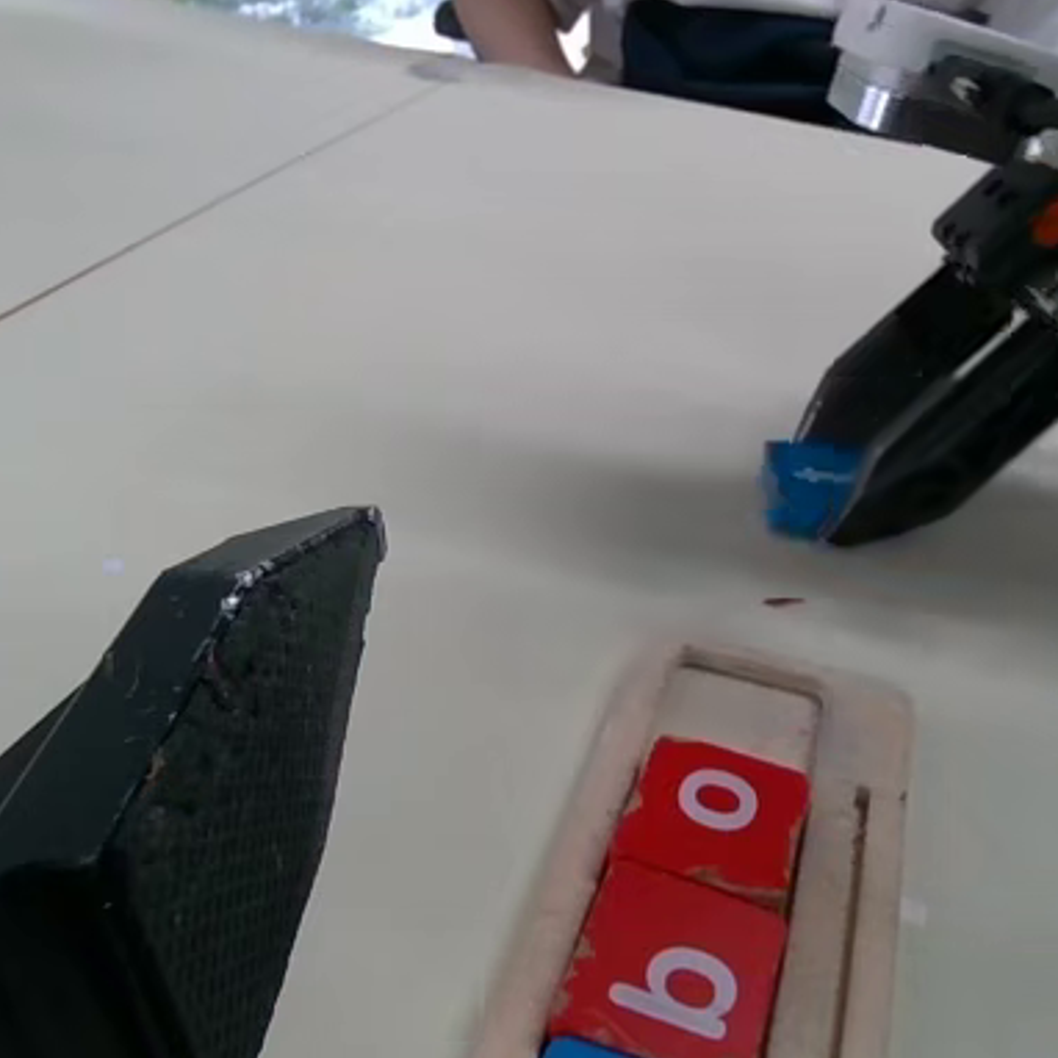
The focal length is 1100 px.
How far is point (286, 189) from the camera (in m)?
0.45
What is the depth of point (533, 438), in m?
0.32
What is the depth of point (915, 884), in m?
0.21
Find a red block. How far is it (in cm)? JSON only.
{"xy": [671, 979], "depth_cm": 17.7}
